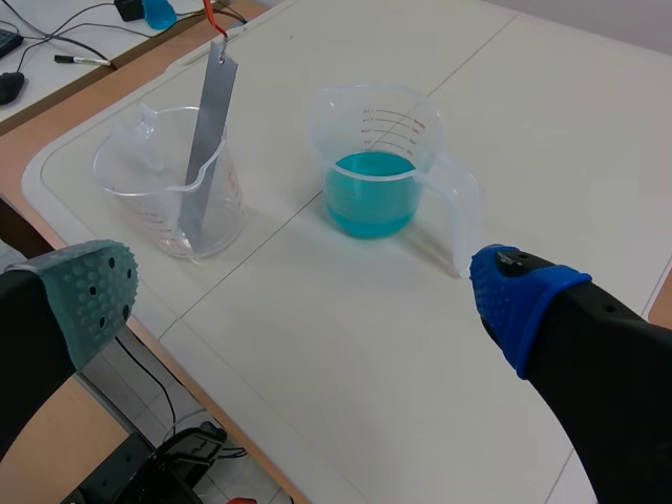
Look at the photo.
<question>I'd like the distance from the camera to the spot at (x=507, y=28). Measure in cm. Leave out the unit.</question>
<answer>47.8</answer>
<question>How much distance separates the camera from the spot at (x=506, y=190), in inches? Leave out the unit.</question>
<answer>13.7</answer>
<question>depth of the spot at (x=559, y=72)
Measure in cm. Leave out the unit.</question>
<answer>42.8</answer>
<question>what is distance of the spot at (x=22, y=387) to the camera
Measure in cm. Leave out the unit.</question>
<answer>7.9</answer>
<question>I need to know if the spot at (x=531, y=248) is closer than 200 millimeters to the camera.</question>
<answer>no</answer>
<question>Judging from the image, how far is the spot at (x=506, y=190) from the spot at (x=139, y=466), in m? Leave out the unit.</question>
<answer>0.434</answer>
